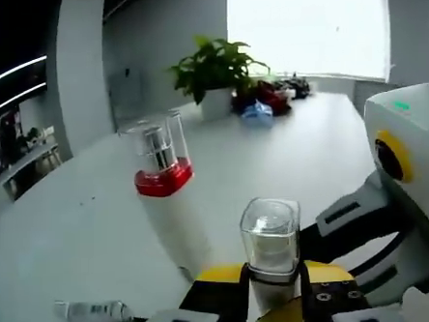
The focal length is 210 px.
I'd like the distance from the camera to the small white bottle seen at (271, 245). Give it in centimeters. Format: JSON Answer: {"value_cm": 8.9}
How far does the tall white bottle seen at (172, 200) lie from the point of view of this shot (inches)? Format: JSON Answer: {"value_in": 5.3}
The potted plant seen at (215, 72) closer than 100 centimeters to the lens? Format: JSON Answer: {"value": true}
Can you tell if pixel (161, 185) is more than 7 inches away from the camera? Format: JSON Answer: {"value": false}
